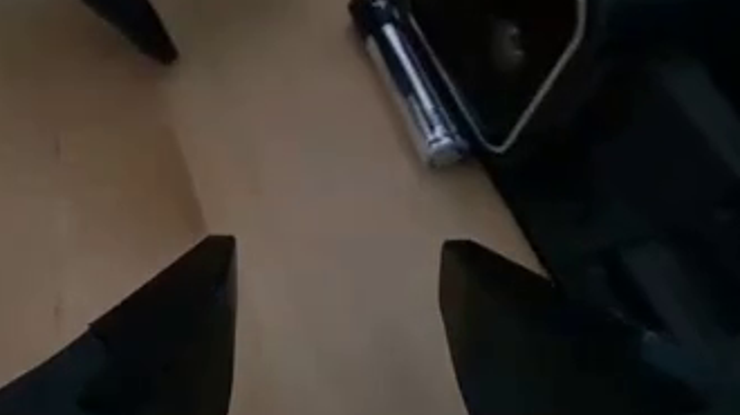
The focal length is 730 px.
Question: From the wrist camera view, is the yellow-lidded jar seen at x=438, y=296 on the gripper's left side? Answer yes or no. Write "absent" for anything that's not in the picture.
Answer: absent

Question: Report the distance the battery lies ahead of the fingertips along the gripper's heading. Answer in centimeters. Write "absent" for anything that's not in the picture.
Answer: Roughly 5.2 cm

